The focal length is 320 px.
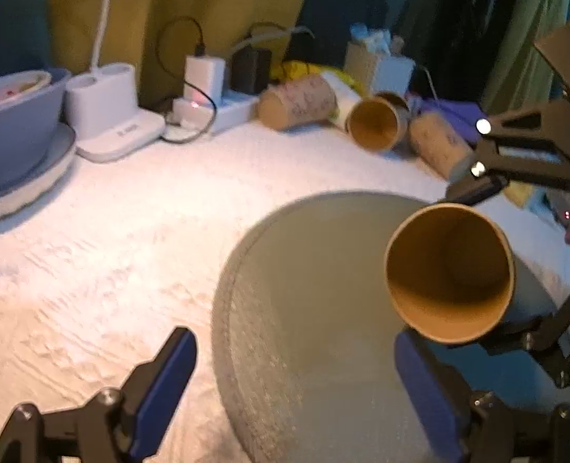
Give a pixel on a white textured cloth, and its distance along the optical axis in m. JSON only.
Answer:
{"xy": [59, 279], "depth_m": 0.164}

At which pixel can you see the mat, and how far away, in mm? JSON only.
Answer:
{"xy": [321, 357], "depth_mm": 163}

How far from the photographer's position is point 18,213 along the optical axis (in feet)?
0.647

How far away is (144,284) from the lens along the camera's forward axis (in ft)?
0.587

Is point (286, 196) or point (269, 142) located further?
point (269, 142)

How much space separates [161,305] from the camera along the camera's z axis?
0.560 ft

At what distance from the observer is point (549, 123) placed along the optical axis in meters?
0.121

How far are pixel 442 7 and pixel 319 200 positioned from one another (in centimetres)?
115.2

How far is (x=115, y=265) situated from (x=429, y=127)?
1.269ft

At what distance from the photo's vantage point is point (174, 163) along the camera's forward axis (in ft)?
0.964

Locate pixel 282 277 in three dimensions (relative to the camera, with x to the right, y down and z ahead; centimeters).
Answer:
(-0.2, 2.9, 20.3)

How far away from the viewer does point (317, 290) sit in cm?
20.1

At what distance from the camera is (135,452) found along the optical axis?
58mm

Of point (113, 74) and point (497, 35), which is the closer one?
point (113, 74)

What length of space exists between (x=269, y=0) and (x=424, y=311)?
16.60 inches

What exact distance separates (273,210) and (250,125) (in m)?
0.184

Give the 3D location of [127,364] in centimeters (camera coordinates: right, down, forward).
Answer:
(-8.0, 6.6, 13.8)

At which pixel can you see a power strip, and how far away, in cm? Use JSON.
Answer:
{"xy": [232, 114], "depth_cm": 37.3}

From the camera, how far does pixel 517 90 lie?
0.855 metres

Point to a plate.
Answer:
(7, 204)

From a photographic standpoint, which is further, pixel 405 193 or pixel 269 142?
pixel 269 142
